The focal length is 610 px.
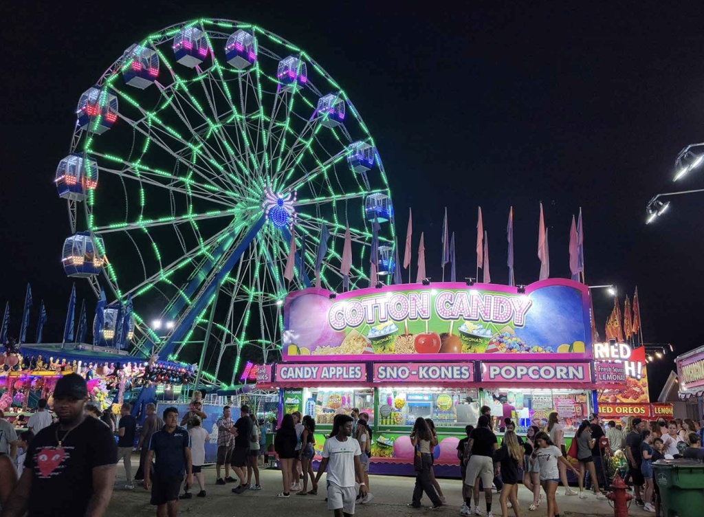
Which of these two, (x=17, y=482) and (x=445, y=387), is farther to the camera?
(x=445, y=387)

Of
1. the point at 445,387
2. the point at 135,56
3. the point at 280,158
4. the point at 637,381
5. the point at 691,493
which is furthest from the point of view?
the point at 637,381

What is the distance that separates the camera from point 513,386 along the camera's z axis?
50.8 feet

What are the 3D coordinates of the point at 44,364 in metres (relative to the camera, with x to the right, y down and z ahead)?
(-14.90, 5.11, 29.47)

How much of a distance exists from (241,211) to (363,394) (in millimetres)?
10419

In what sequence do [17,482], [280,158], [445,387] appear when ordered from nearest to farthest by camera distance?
1. [17,482]
2. [445,387]
3. [280,158]

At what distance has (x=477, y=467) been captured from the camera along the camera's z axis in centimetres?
943

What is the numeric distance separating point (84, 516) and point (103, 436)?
433 mm

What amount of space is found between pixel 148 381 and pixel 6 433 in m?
15.7

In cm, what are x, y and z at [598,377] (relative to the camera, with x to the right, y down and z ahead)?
(793, 382, 1959)

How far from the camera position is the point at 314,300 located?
755 inches

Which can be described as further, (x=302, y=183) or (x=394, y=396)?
(x=302, y=183)

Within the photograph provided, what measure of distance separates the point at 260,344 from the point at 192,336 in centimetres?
627

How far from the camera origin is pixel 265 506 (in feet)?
32.8

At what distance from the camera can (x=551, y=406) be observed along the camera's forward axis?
52.6ft

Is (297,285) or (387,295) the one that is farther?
(297,285)

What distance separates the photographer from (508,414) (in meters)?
15.7

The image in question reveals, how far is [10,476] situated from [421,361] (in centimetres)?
1344

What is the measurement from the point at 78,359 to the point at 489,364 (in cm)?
1367

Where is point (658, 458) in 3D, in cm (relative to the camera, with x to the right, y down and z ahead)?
(546, 356, 1086)

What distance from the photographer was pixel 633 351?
1433 inches

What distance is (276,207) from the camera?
24.6m

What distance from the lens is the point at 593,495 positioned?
40.4 feet
